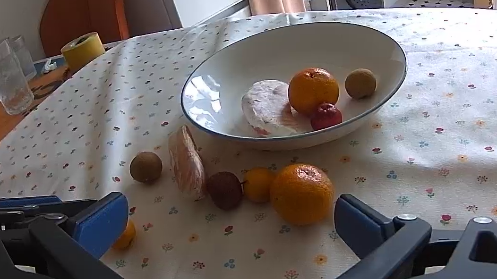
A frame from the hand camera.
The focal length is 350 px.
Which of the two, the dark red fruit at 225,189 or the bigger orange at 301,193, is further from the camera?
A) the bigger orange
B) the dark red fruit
B
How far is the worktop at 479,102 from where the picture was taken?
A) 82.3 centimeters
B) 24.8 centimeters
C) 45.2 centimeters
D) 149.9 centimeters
B
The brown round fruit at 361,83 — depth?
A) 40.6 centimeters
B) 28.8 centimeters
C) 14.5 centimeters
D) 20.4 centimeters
B
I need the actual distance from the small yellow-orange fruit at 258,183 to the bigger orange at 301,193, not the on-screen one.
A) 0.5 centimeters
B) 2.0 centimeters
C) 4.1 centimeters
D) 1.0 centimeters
C
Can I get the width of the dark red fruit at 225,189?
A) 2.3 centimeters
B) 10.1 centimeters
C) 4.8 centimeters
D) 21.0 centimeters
A
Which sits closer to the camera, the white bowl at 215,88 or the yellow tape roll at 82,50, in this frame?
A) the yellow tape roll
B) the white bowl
B
